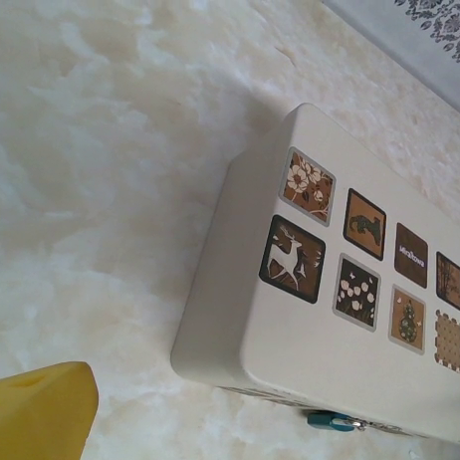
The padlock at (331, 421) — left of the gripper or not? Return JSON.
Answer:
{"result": false}
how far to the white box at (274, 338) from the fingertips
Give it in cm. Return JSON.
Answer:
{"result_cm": 9.9}
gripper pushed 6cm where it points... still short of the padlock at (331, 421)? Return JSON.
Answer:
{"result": true}
